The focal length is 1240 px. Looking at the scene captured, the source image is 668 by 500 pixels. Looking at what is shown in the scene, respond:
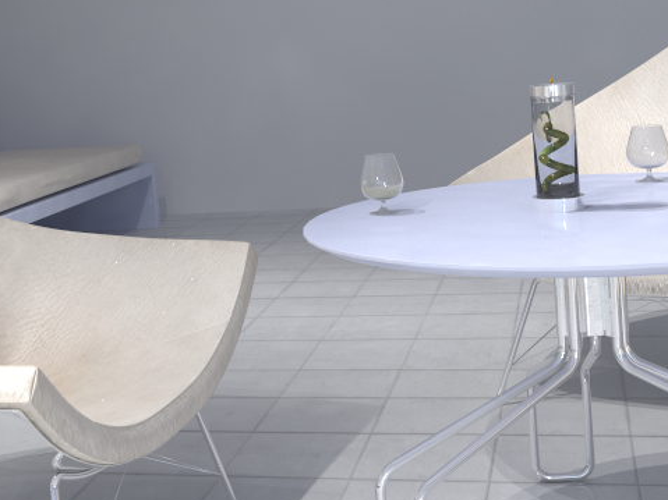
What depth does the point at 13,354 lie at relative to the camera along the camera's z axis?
2122 mm

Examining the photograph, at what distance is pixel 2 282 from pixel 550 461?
106 cm

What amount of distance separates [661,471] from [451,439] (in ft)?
1.35

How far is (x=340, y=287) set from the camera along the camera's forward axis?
13.3 ft

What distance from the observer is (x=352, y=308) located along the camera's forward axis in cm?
374

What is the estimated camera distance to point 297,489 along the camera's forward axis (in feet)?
7.57

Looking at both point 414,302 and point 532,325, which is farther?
point 414,302

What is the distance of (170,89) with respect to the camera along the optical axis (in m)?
5.92

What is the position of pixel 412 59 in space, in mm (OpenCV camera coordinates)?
(357, -875, 5684)

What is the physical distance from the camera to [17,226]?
2.24 m

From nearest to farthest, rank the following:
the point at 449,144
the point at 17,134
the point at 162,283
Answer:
the point at 162,283 < the point at 449,144 < the point at 17,134

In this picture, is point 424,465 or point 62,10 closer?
point 424,465

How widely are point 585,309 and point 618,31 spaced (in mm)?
3903

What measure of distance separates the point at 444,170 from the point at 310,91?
2.36ft

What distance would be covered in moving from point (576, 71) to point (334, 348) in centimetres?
273

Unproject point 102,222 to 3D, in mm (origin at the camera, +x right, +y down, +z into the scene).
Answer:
(-1069, -126, 5661)

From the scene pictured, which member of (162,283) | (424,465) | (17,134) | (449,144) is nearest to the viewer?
(162,283)

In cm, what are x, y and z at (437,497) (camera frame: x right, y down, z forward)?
(18, 43, 224)

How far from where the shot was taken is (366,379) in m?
2.99

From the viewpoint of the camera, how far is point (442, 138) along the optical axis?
573cm

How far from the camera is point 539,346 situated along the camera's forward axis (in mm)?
3196

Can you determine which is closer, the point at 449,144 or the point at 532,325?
the point at 532,325

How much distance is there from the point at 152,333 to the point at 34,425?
66 centimetres
